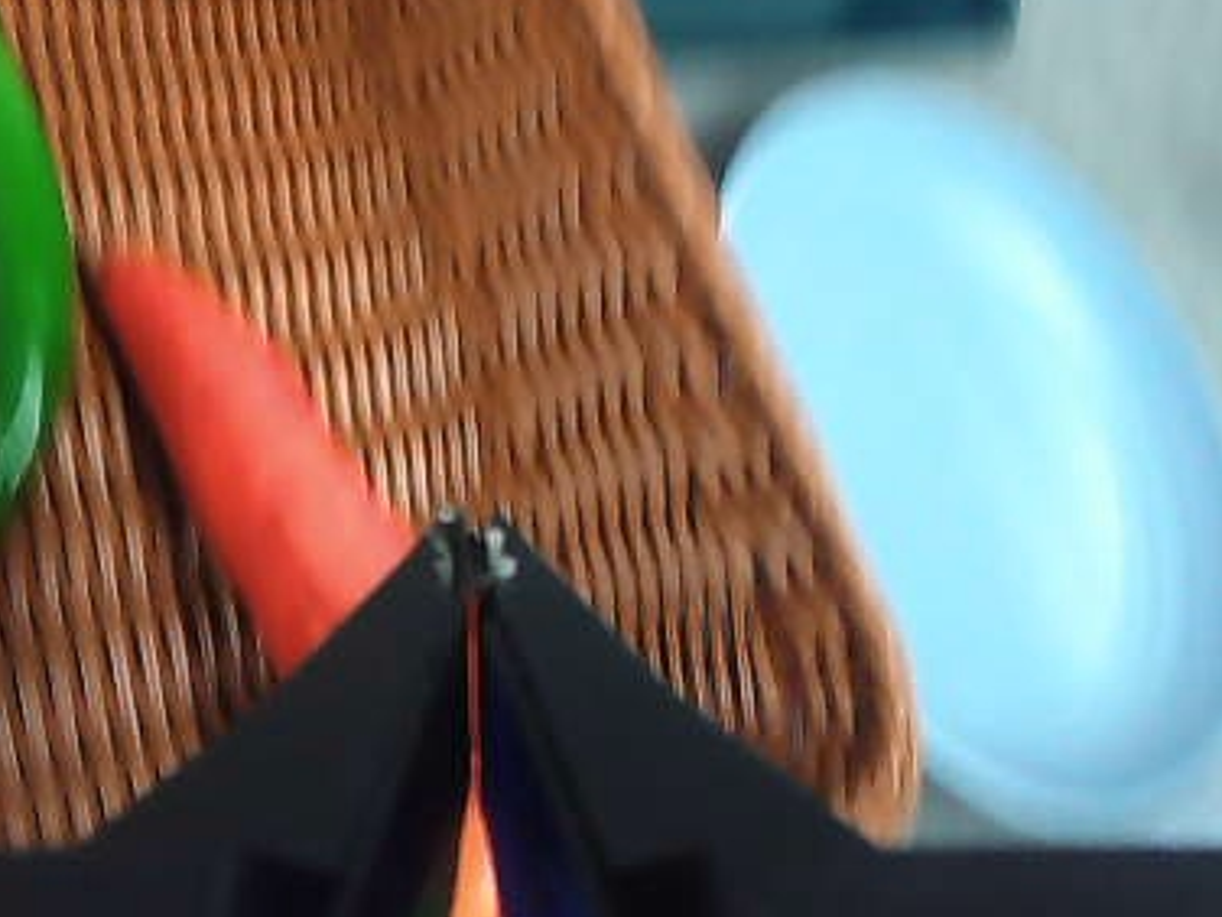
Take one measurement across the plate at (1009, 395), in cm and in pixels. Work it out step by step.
Actual size: about 22.0 cm
Edges: (881, 75), (1162, 813)
Size in the image = sqrt((1162 - 881)^2 + (813 - 75)^2) = 790 px
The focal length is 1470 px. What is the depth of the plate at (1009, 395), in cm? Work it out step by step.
Depth = focal length * actual size / size in the image = 1470 * 22.0 / 790 = 40.9 cm
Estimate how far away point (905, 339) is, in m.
0.407
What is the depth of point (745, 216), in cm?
38.9
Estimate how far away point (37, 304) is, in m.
0.251
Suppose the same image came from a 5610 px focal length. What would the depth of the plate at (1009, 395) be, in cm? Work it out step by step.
Depth = focal length * actual size / size in the image = 5610 * 22.0 / 790 = 156.2 cm
